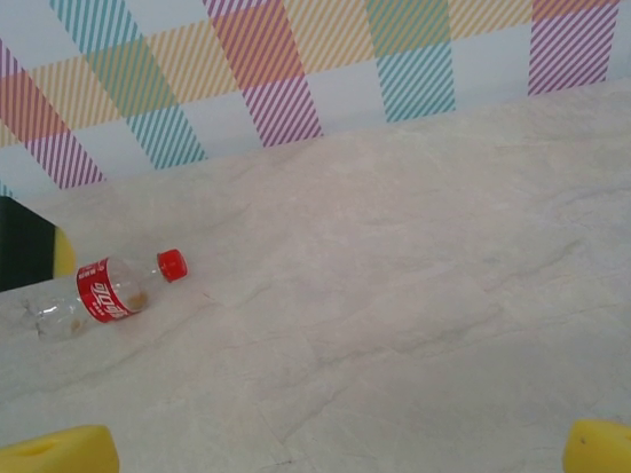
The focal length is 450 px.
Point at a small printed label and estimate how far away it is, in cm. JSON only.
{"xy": [96, 291], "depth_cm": 42.2}
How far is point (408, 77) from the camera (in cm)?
54.5
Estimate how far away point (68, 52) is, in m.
0.548
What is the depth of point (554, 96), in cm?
52.3
